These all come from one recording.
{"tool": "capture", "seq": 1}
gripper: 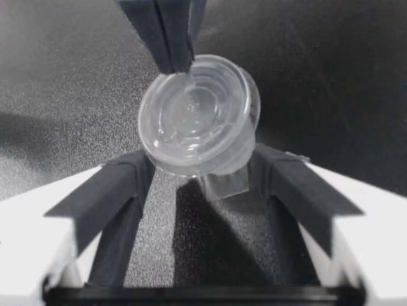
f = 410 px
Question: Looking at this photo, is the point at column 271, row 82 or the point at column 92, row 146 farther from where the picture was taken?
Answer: The point at column 92, row 146

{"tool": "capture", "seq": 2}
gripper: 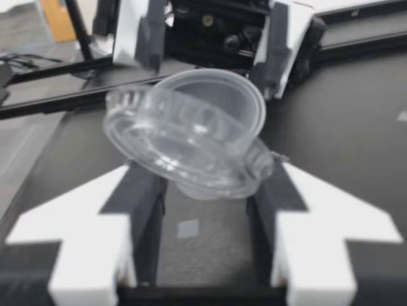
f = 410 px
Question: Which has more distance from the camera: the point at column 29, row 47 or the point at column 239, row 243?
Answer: The point at column 29, row 47

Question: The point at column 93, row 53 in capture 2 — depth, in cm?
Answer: About 85.3 cm

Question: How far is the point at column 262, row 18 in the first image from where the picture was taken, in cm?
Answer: About 17.4 cm

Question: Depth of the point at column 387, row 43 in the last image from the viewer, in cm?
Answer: About 63.3 cm

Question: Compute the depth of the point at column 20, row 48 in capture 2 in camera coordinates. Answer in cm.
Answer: About 456.8 cm

